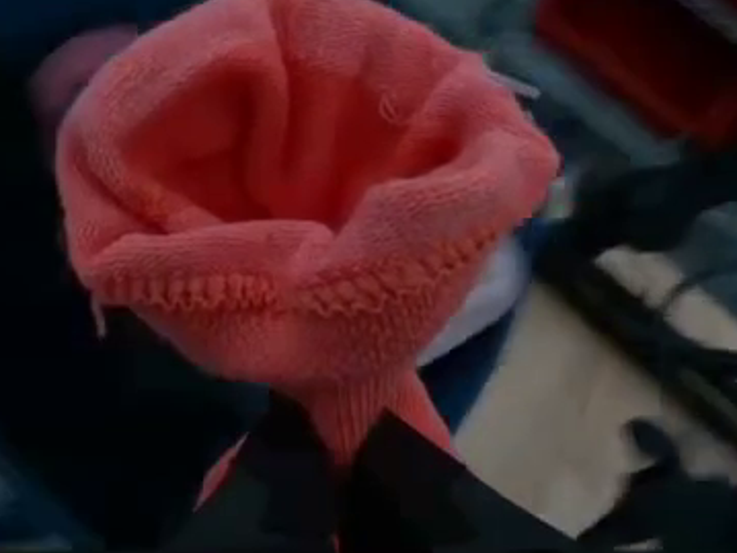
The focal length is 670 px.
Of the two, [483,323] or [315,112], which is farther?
[483,323]

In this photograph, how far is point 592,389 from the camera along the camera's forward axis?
2.314 feet

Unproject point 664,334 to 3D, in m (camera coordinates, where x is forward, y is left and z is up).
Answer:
(0.767, -0.316, -0.063)

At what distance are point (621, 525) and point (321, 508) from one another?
0.48m

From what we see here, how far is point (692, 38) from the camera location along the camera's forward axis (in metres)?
1.90

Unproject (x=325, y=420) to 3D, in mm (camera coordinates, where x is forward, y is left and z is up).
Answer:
(86, 6, -19)

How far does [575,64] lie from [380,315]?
6.300 feet

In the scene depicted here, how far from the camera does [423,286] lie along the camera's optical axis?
0.262ft

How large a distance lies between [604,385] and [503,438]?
15.4cm

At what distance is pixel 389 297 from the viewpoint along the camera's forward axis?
0.260 ft

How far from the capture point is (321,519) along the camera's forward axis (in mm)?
63

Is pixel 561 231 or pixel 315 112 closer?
pixel 315 112

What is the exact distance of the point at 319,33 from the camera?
99 mm

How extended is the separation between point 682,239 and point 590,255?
104 millimetres

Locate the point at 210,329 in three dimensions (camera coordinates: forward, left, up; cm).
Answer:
(8.1, 2.0, -0.7)

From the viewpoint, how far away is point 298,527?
0.06m

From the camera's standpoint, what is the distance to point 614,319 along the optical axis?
751 millimetres

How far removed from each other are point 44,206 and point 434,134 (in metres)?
0.27

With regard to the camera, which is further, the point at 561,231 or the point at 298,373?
the point at 561,231

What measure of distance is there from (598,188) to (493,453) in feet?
1.03

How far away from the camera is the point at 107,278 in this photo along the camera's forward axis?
78mm

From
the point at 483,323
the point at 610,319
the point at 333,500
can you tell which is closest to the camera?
the point at 333,500

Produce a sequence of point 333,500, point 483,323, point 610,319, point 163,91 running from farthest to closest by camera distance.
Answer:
1. point 610,319
2. point 483,323
3. point 163,91
4. point 333,500
